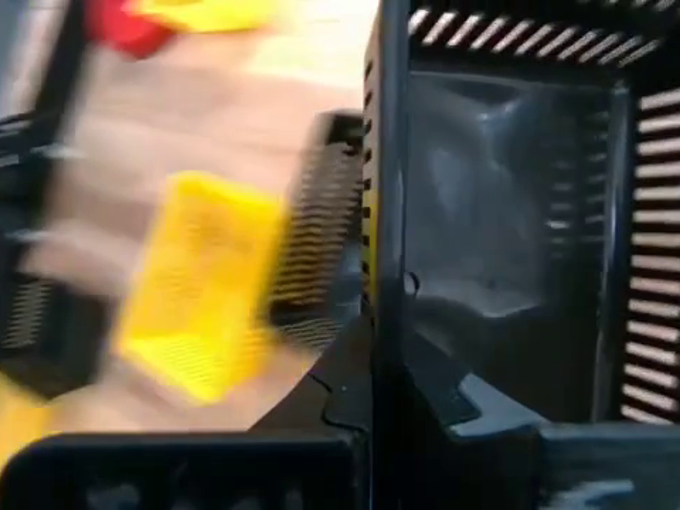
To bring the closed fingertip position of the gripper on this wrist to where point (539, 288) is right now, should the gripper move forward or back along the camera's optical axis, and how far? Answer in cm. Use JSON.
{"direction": "forward", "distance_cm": 7.2}

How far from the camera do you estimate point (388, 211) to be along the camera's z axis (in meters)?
0.084

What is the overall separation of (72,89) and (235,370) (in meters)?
0.452

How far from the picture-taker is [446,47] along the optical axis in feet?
0.536

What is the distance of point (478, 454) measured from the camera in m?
0.050

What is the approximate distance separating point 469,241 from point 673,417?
0.100 meters

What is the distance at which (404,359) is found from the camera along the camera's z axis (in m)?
0.081

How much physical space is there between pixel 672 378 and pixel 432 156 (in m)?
0.123

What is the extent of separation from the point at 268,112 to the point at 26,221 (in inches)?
14.44

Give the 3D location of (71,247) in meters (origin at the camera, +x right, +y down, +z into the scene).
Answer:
(-0.312, -0.009, 0.525)

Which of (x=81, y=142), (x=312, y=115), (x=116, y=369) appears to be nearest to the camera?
(x=312, y=115)

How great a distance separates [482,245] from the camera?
177 millimetres

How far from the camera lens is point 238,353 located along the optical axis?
334 mm

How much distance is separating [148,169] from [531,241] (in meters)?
0.419

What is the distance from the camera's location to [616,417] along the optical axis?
0.611ft

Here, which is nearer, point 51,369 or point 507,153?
point 507,153

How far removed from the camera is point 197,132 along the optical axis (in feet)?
1.490

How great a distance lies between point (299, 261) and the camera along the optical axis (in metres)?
0.328

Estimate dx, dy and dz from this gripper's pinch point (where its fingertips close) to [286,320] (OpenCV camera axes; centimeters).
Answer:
(-4.8, 2.9, 22.6)

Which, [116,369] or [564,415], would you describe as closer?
[564,415]

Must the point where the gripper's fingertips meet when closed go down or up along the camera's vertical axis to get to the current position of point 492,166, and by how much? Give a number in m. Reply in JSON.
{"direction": "up", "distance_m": 0.053}

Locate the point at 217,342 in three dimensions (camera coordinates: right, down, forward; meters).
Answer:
(-0.107, 0.076, 0.398)

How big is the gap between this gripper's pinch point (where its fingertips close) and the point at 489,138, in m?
0.104

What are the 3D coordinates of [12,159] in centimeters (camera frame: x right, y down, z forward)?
(-39.5, -11.5, 54.2)

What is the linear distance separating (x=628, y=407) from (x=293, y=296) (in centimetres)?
21.4

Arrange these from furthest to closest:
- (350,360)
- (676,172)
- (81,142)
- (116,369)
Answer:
(81,142)
(116,369)
(676,172)
(350,360)

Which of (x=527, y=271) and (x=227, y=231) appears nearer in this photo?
(x=527, y=271)
